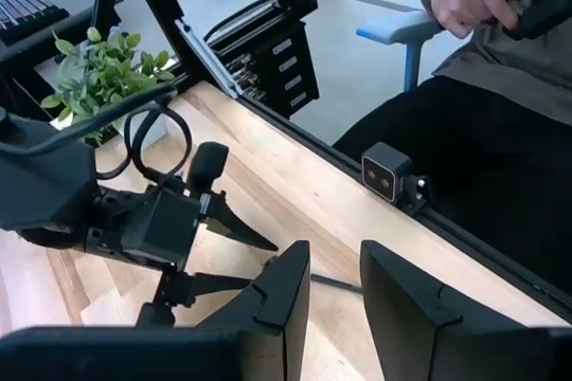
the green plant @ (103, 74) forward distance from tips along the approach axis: 35.6 centimetres
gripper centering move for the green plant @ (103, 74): left: 26.5 centimetres / up: 5.1 centimetres
